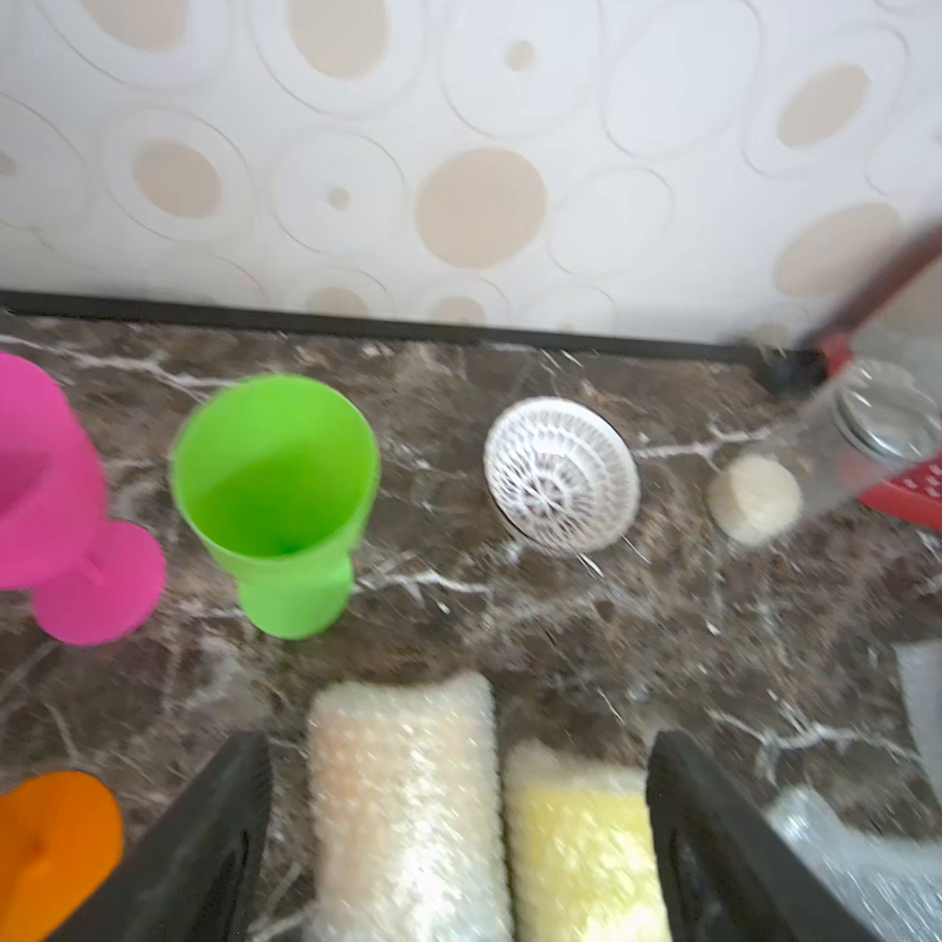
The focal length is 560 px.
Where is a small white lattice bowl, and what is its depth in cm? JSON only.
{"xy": [557, 458], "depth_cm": 43.7}
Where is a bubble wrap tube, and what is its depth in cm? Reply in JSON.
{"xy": [402, 744], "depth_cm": 26.3}
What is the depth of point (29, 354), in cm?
41.5
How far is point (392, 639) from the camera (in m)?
0.372
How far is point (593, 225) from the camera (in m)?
0.464
